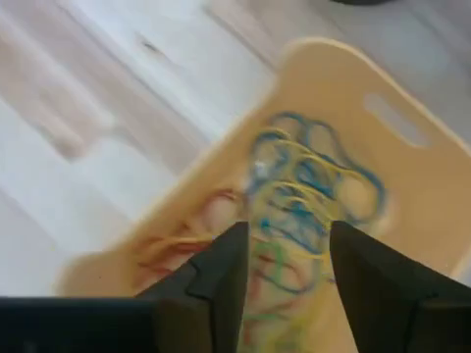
[INFO] L/R of the shallow yellow-orange plastic bin near (434, 216) w.r.t. gripper: right
[INFO] fingertip plane to the shallow yellow-orange plastic bin near (434, 216): 8.9 centimetres
